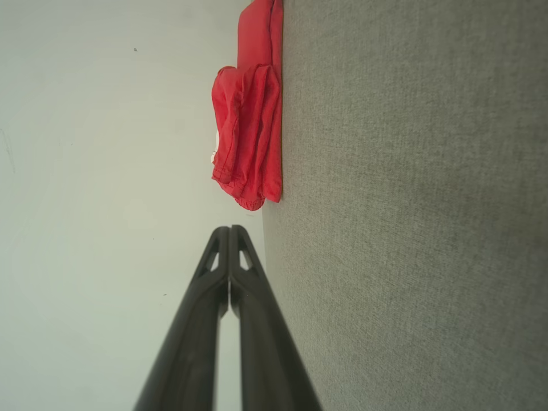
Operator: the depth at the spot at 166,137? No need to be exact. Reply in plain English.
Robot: The spot at 166,137 is at a depth of 532 millimeters.
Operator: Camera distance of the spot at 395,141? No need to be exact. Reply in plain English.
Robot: The depth at the spot at 395,141 is 142 millimeters.
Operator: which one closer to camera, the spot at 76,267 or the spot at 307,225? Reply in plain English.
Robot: In the comparison between the spot at 76,267 and the spot at 307,225, the closer to the camera is the spot at 307,225.
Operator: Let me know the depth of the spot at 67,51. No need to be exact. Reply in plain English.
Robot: The estimated depth of the spot at 67,51 from the camera is 434 millimeters.
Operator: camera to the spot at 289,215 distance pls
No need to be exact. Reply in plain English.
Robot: Seen from the camera, the spot at 289,215 lies at a depth of 282 millimeters.
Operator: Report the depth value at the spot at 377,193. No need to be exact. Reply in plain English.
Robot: From where the picture was taken, the spot at 377,193 is about 160 millimeters away.
